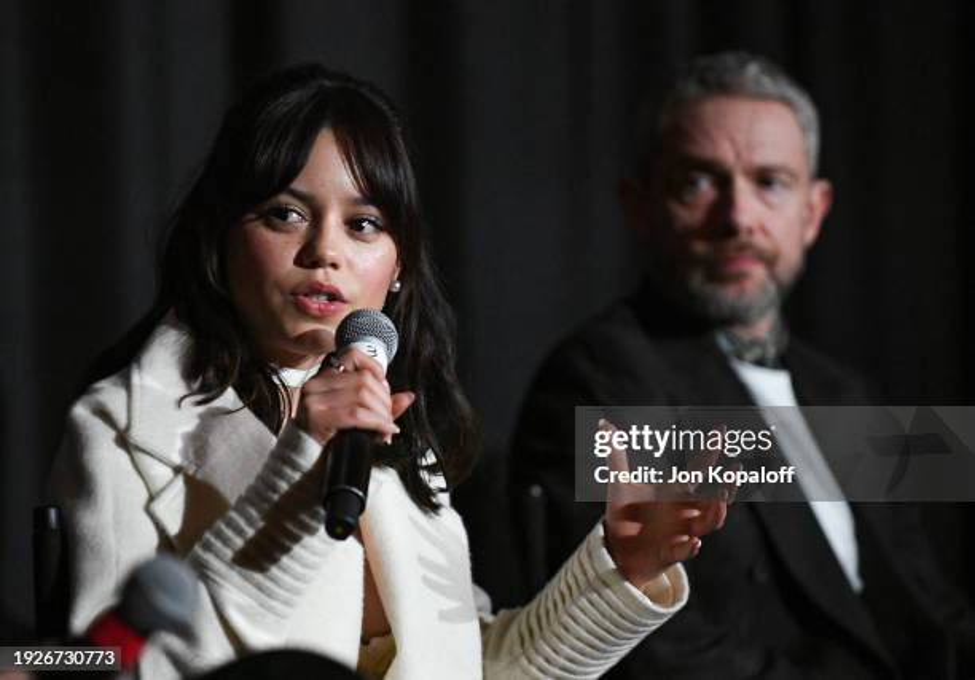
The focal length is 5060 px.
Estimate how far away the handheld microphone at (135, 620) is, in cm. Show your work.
Opposite edges: (193, 570), (119, 665)
Physical span across the view ≈ 7.3 cm
Span in the image = sqrt((193 - 119)^2 + (665 - 570)^2) = 120 px
Depth = focal length * physical span / span in the image = 5060 * 7.3 / 120 = 307.8 cm
